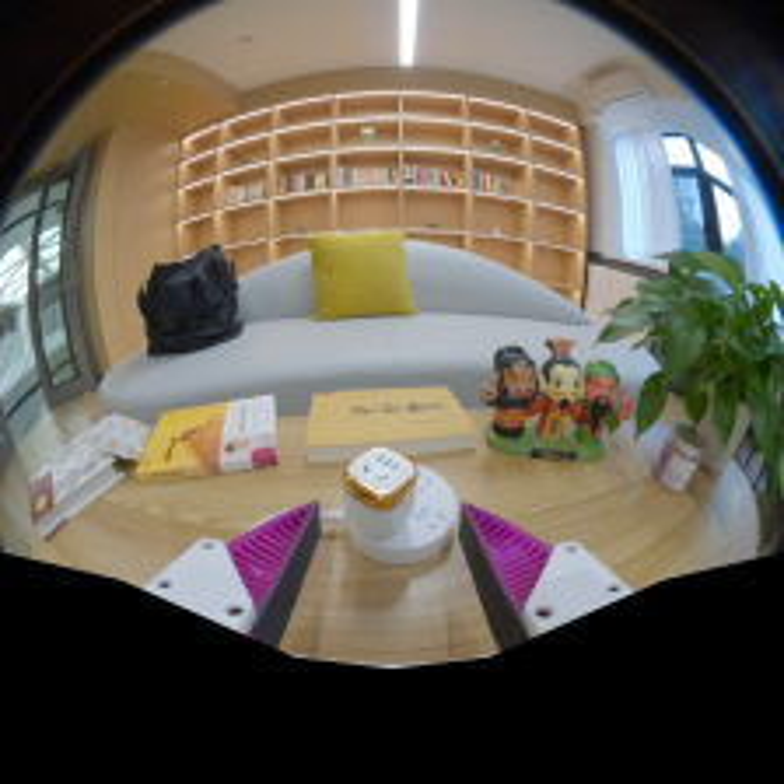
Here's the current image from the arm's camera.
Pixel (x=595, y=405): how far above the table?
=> It's 72 millimeters up.
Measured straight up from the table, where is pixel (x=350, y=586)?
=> It's 0 millimeters up.
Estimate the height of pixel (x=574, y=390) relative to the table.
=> Its height is 88 millimeters.
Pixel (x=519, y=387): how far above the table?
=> Its height is 85 millimeters.
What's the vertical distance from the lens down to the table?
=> The camera is at 228 millimeters.
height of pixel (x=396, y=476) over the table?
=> It's 92 millimeters up.
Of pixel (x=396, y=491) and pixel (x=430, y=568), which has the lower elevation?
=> Pixel (x=430, y=568) is lower.
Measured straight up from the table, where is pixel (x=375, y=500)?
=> It's 85 millimeters up.
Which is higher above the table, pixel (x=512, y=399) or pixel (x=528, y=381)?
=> It's pixel (x=528, y=381).
